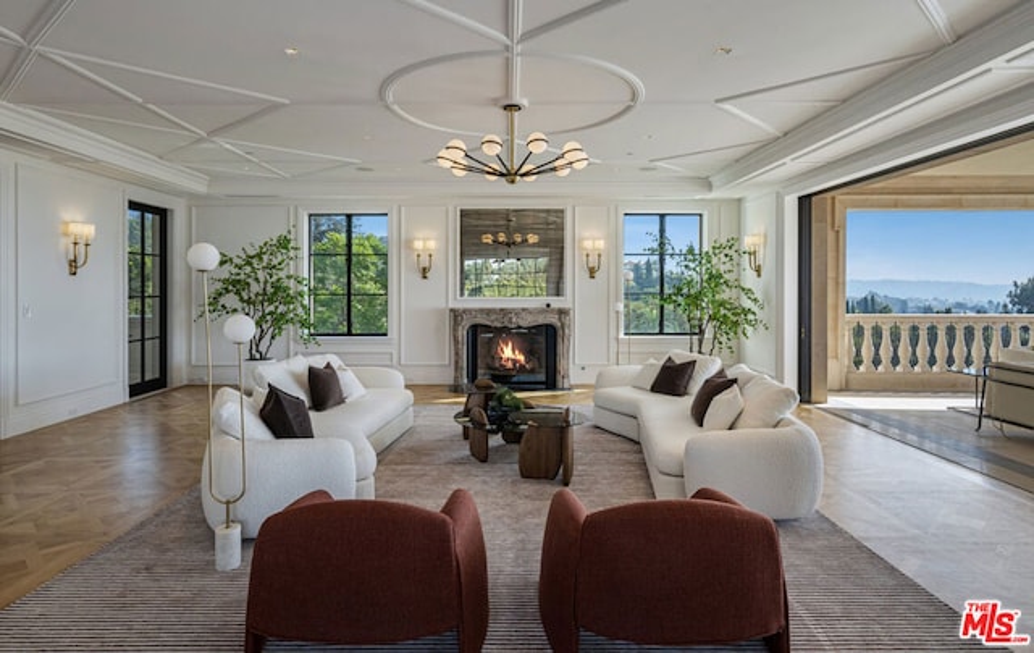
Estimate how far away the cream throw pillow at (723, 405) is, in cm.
414.8
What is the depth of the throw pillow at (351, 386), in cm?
564.8
